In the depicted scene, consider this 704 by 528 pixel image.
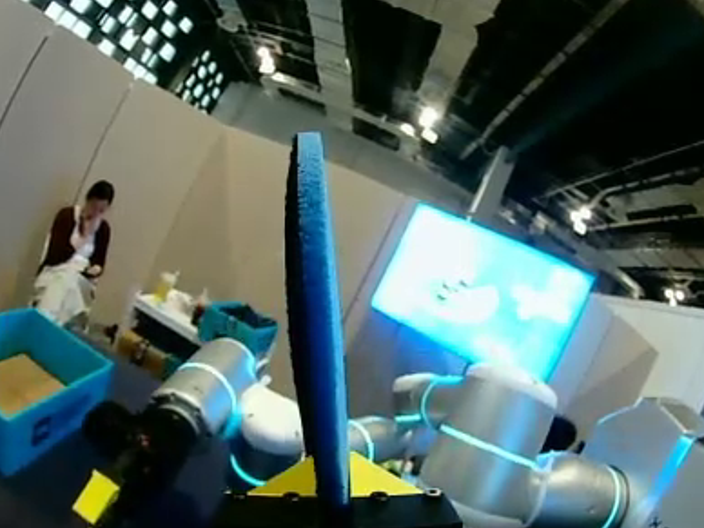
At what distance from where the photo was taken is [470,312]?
1.862 meters

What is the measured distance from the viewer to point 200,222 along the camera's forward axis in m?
2.614

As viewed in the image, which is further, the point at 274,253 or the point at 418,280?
the point at 274,253

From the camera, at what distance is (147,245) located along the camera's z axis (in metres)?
2.554

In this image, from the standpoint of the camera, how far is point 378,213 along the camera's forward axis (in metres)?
2.418

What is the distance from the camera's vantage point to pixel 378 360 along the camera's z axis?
2237mm

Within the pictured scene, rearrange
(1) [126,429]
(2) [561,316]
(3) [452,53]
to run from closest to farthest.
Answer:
(1) [126,429], (2) [561,316], (3) [452,53]

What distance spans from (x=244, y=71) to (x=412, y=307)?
757.9 cm

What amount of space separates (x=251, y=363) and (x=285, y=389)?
194.0cm

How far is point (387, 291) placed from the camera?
215.1 centimetres

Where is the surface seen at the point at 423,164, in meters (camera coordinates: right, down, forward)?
(1.418, -1.999, 7.382)

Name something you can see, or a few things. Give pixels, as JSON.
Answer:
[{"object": "insole", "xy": [311, 389]}]

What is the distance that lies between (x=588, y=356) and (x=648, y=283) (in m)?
6.715

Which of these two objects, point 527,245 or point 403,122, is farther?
point 403,122

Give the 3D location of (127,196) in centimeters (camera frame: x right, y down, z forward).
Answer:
(-153.3, -50.2, 230.7)

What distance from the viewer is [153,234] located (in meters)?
2.564

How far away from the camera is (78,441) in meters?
0.593

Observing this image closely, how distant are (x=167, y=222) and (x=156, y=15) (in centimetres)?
504.0
